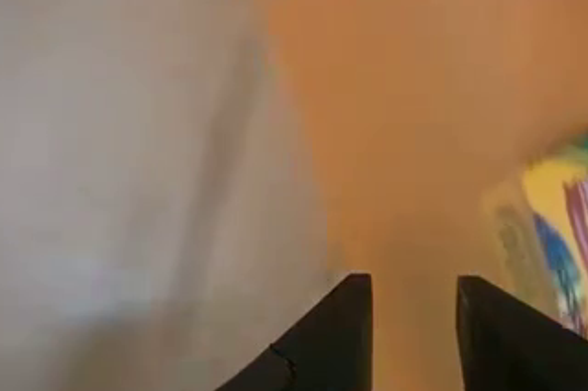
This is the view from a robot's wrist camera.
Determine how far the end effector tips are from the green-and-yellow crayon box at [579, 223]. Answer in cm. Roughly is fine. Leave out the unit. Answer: 13
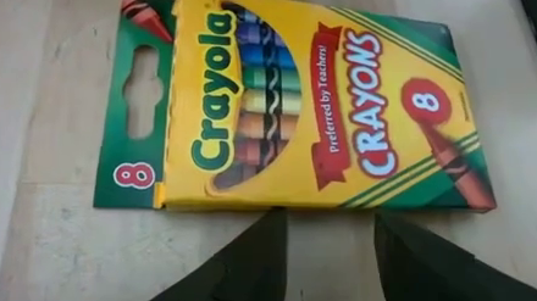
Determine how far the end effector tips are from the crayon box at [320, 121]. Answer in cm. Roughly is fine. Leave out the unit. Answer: 3
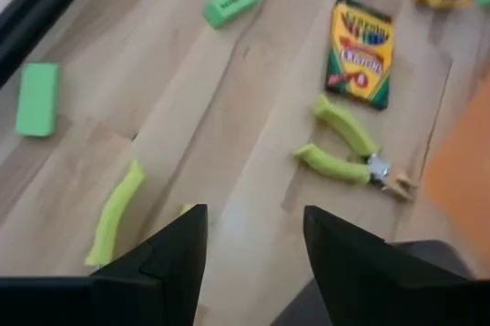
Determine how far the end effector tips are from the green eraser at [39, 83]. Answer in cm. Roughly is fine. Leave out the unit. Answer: 19
